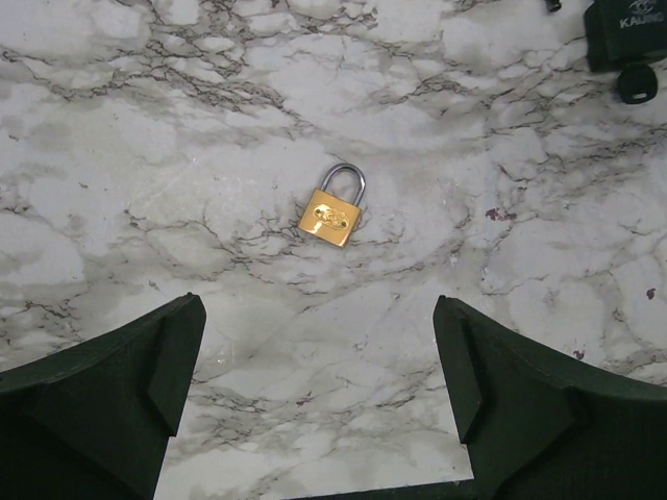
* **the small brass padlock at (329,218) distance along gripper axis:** 12.3 centimeters
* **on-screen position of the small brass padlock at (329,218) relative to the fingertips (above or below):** above
